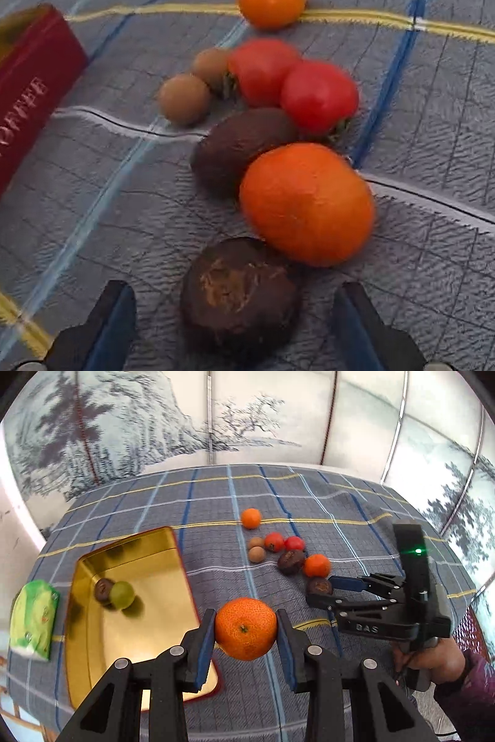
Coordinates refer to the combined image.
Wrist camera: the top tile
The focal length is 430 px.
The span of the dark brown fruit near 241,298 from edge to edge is 0.03m.
